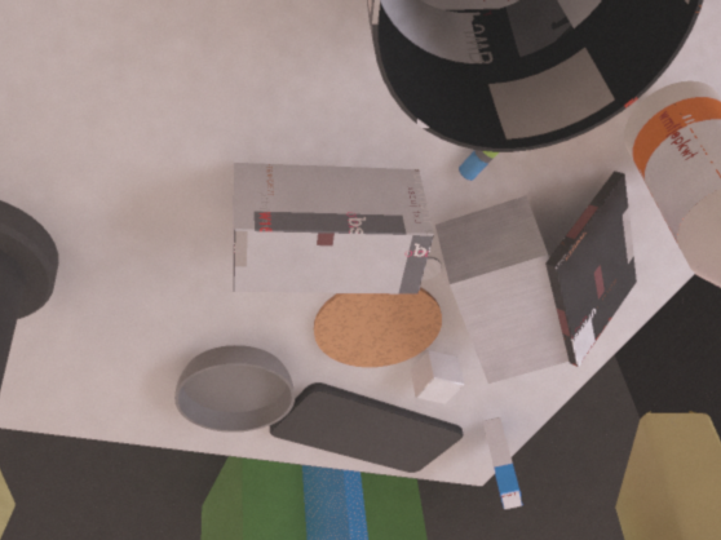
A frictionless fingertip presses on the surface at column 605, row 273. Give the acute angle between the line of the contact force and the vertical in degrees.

44°.

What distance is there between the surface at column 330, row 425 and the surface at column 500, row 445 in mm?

139 millimeters.

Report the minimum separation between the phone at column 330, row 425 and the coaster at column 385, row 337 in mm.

29 millimeters.

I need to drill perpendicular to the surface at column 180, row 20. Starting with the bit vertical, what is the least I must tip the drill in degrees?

0°.

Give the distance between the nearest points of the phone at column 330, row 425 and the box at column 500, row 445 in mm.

18 millimeters.

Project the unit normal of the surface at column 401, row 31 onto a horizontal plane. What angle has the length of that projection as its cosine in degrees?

8°.

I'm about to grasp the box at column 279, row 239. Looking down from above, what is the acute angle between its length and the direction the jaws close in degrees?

9°.

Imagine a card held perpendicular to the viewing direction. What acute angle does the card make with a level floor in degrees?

46°.

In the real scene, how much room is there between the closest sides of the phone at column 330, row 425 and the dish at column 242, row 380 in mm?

11 millimeters.

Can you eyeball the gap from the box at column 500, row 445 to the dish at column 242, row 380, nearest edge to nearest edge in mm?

170 millimeters.

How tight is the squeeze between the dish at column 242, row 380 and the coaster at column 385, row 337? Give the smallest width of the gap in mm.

29 millimeters.

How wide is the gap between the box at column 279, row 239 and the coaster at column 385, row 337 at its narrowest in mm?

45 millimeters.

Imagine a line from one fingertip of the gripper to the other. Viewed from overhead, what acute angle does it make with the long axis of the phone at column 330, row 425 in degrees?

36°.

